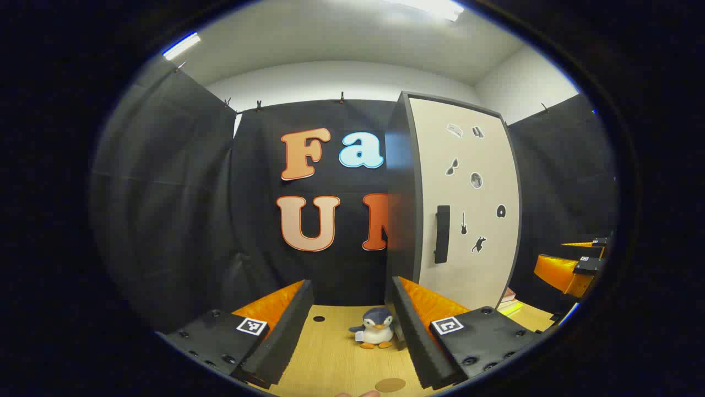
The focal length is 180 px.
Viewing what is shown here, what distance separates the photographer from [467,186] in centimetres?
37.1

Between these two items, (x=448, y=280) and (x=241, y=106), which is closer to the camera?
(x=448, y=280)

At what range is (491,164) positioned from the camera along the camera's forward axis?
37.4cm

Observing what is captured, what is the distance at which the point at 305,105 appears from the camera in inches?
37.65

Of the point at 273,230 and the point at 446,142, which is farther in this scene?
the point at 273,230

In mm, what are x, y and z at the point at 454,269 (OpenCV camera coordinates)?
(246, 192, 363)

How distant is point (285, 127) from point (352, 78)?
2.217ft

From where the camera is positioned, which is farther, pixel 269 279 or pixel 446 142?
pixel 269 279

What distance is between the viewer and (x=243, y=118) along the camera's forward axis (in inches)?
33.65

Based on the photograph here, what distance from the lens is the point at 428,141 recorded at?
38.2 cm

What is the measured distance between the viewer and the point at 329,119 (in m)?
0.954

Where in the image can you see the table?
[331,352]

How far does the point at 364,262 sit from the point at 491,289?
609 mm

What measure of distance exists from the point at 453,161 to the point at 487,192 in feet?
0.451

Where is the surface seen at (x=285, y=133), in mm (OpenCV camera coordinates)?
(-415, -458, 921)

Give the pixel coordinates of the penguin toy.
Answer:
[376, 328]

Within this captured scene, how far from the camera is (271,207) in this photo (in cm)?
86.2

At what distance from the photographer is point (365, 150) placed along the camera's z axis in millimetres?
927

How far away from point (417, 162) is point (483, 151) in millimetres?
216
